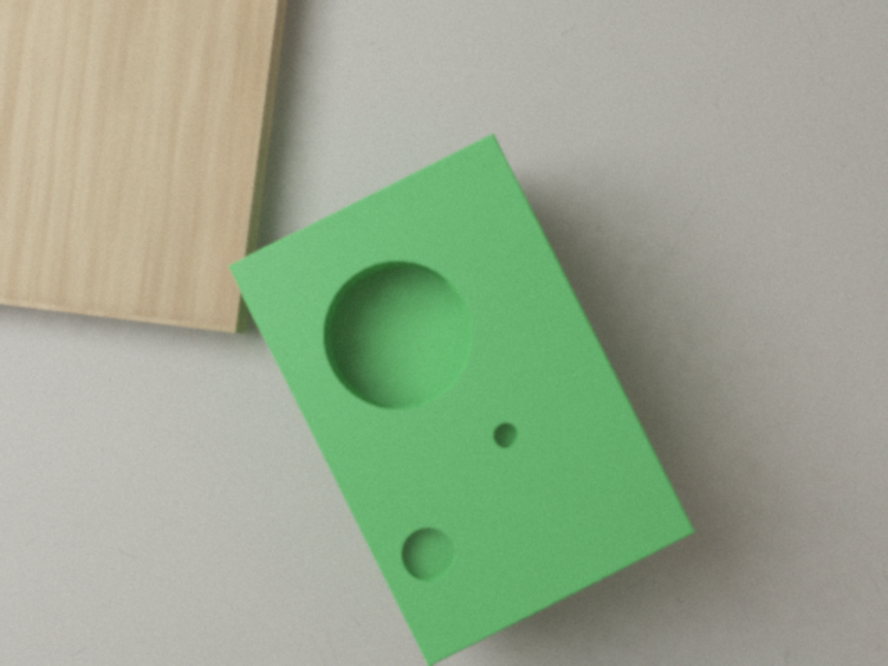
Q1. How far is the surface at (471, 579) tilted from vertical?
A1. Approx. 90 degrees.

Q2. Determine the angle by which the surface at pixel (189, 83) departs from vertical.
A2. Approx. 90 degrees.

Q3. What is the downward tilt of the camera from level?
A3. Approx. 89 degrees.

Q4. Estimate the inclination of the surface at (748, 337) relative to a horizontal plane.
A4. Approx. 0 degrees.

